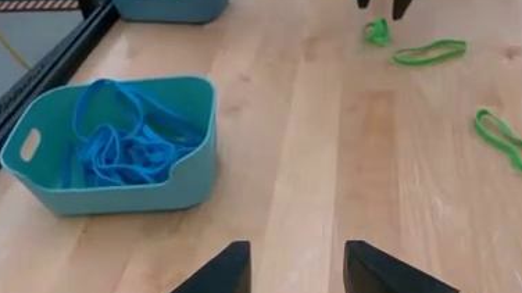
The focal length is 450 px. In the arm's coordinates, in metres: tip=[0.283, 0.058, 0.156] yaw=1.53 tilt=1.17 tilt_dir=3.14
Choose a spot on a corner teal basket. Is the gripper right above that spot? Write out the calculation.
Corner teal basket: pixel (185, 93)
Where the gripper would land: below the image
Error right in the image ≈ -0.081 m
Error up in the image ≈ 0.260 m
Image right, in the arm's axes = (cos(yaw), sin(yaw)) = (cos(1.53), sin(1.53)) = (0.041, 0.999)
Image up, in the arm's axes = (-sin(yaw), cos(yaw)) = (-0.999, 0.041)
Move = error right × image right + error up × image up = -0.081 × (0.041, 0.999) + 0.260 × (-0.999, 0.041) = (-0.263, -0.070) m
New position = tip + move = (0.283, 0.058) + (-0.263, -0.070) = (0.020, -0.012) m
Length of the move = √((-0.263)² + (-0.070)²) = 0.272 m
Lined up (within 0.02 m)? 0.272 ≥ 0.02, so no
